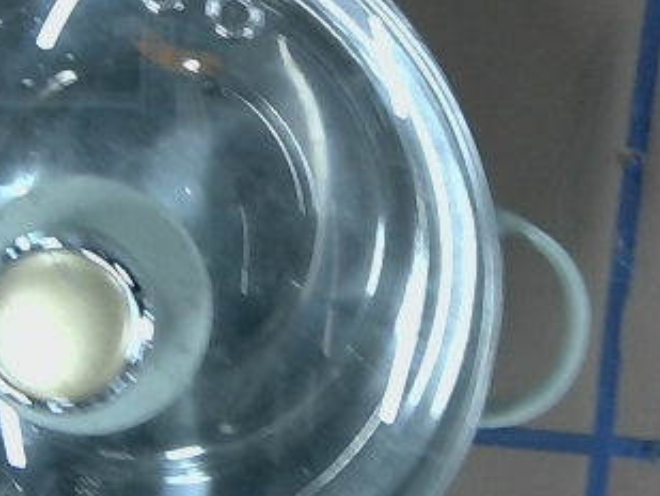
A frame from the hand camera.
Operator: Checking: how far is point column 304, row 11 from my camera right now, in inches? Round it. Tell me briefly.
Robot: In camera coordinates, point column 304, row 11 has a depth of 12 inches.
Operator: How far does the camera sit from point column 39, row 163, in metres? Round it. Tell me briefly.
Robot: In this image, the depth of point column 39, row 163 is roughly 0.38 metres.
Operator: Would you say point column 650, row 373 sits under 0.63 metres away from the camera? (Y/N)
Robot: Y.
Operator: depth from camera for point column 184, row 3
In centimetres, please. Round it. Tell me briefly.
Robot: Relative to the camera, point column 184, row 3 sits at a depth of 35 centimetres.
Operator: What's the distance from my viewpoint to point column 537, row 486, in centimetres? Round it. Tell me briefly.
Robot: The range from the camera to point column 537, row 486 is 46 centimetres.
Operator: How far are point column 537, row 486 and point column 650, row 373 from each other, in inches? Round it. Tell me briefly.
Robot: The Euclidean distance from point column 537, row 486 to point column 650, row 373 measures 3 inches.
